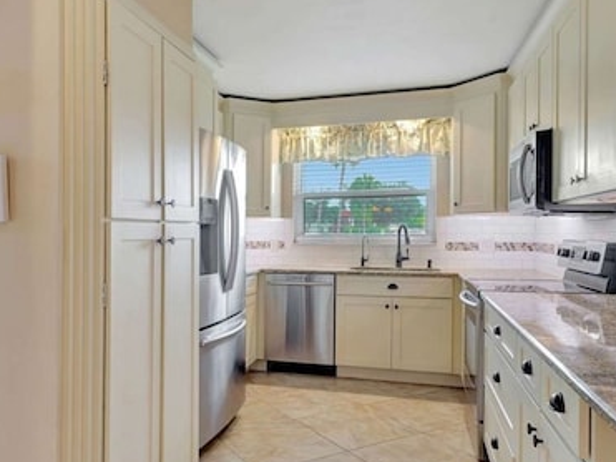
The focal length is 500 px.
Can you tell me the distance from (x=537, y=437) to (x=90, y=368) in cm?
140

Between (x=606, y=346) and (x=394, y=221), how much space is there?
330 centimetres

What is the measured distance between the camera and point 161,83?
200 cm

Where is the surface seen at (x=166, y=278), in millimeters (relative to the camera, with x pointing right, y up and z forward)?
(-598, -199, 2048)

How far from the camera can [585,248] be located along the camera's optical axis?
114 inches

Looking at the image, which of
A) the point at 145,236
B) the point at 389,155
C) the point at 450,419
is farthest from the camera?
the point at 389,155

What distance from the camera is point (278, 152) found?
4828 millimetres

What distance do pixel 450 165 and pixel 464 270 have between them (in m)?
0.89

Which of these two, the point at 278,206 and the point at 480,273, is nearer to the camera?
the point at 480,273

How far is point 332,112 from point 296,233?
1.22m

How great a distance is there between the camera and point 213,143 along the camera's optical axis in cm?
276

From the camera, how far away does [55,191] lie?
1.48 metres

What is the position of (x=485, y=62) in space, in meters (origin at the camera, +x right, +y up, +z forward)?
(1.23, 1.19, 3.74)

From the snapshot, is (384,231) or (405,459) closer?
(405,459)

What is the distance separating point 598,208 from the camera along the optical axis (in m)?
2.69

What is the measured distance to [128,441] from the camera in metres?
1.77

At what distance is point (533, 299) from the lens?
7.88ft

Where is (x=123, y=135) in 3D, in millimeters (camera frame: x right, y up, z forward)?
(-665, 343, 1728)

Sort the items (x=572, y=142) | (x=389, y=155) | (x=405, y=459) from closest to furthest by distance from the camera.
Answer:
(x=572, y=142)
(x=405, y=459)
(x=389, y=155)

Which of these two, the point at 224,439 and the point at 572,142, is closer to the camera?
the point at 572,142

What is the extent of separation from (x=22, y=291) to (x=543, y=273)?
11.9 ft

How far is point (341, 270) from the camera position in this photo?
14.5ft

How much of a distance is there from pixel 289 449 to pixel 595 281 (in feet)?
5.99
